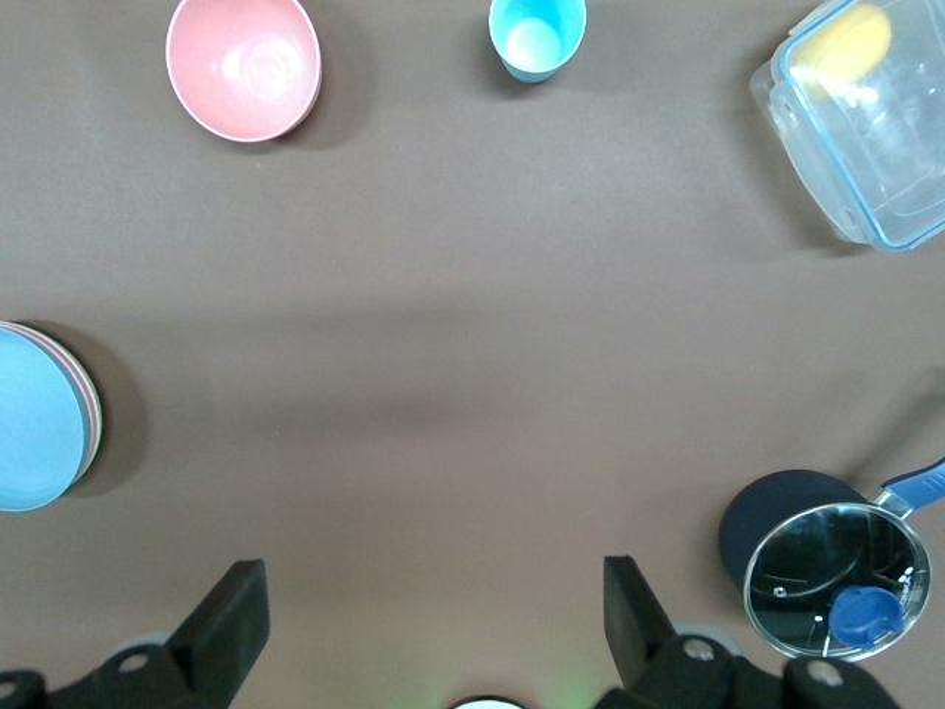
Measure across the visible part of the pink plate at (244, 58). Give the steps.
Actual size ~ 13.8 cm
Opposite edges: (169, 70), (321, 70)
Size in the image = 321 - 169 = 152 px
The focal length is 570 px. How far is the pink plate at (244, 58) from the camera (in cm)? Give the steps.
Distance from the camera = focal length * actual size / size in the image = 570 * 13.8 / 152 = 51.8 cm
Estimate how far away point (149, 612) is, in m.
0.69
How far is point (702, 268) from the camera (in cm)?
56.0
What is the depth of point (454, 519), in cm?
63.6
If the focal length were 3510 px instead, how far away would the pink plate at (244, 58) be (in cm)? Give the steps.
Distance from the camera = focal length * actual size / size in the image = 3510 * 13.8 / 152 = 318.7 cm
